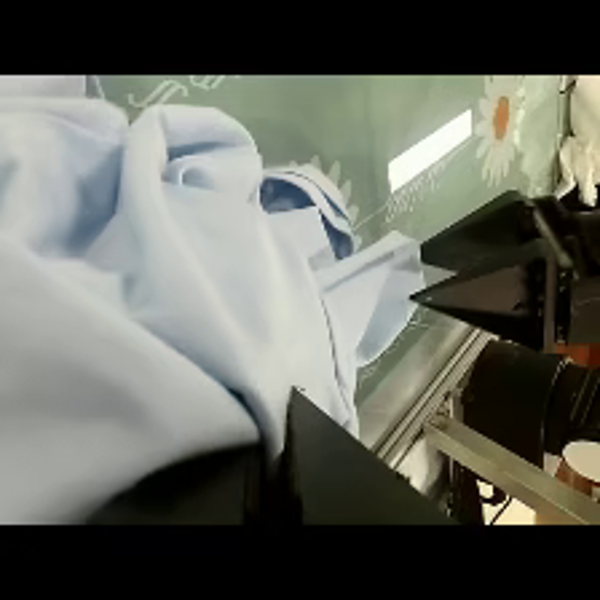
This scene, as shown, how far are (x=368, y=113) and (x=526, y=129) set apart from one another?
12.60 inches

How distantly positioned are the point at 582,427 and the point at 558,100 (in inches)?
15.18

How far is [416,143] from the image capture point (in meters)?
0.461

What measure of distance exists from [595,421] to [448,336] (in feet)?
0.441

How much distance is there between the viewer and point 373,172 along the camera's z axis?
41.9 centimetres

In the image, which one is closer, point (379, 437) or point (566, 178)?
point (379, 437)

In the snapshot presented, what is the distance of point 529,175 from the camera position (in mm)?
680

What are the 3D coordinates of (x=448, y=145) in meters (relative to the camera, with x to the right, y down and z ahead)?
(0.132, -0.129, 0.505)

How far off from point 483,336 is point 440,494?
158mm

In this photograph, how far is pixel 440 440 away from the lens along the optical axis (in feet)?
1.744

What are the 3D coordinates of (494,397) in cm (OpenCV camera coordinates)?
(19.1, 7.8, 57.4)

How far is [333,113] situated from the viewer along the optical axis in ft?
1.211

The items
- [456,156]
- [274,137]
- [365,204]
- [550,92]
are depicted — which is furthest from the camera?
[550,92]

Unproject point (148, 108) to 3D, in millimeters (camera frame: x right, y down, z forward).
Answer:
(-53, -82, 261)

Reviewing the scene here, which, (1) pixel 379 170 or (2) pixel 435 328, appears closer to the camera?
(1) pixel 379 170

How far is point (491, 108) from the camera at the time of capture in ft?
1.838

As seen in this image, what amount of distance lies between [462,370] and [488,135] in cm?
21.1

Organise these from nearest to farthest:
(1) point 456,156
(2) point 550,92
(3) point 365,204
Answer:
(3) point 365,204
(1) point 456,156
(2) point 550,92

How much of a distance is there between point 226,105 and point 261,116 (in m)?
0.026

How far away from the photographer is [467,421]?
22.94 inches

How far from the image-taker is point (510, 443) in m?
0.556

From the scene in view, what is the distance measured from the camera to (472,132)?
538 millimetres

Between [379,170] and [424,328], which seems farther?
[424,328]
